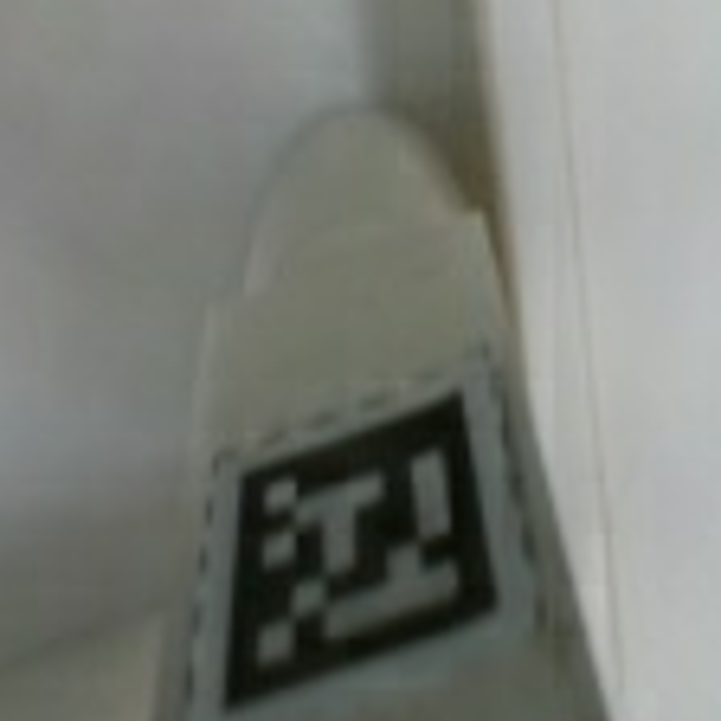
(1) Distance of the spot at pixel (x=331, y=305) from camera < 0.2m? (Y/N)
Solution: Y
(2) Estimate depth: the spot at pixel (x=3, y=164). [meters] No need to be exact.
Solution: around 0.14m
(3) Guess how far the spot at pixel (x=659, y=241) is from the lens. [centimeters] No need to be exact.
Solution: around 11cm
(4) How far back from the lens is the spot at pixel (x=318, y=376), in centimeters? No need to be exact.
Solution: around 10cm
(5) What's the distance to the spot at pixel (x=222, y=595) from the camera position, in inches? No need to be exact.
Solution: around 3in
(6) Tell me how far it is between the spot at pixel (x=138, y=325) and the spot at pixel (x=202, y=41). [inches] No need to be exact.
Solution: around 1in
